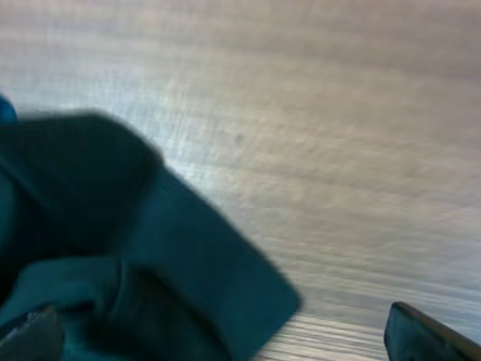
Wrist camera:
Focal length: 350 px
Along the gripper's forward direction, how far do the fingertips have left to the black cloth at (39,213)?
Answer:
Approx. 4.8 centimetres.
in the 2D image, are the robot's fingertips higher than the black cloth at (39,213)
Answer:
No.
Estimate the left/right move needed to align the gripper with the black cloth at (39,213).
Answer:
About 7.2 centimetres to the left.
